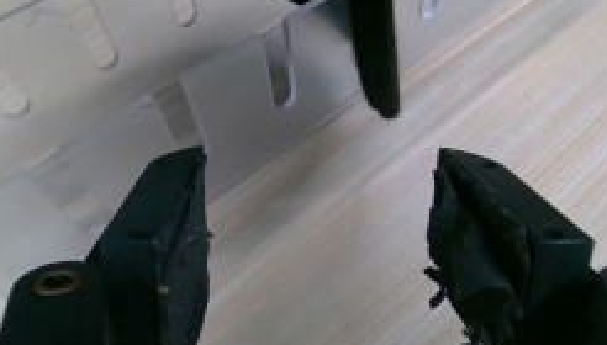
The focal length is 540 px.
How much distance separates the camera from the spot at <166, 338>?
Close to 7.6 cm.
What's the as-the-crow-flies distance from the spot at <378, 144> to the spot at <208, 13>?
The distance is about 9.3 cm.
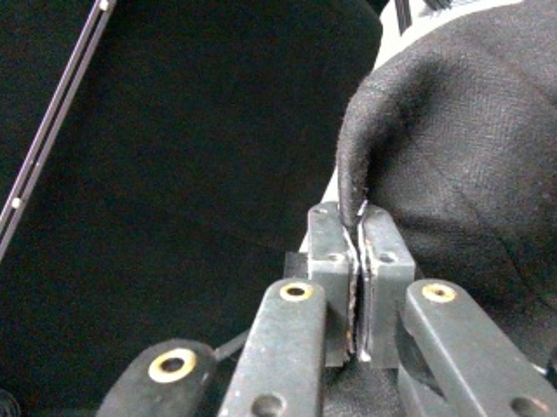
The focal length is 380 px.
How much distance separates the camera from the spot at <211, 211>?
Close to 128.1 cm.
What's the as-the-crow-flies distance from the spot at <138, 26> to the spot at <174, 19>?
The distance is about 10.1 cm.
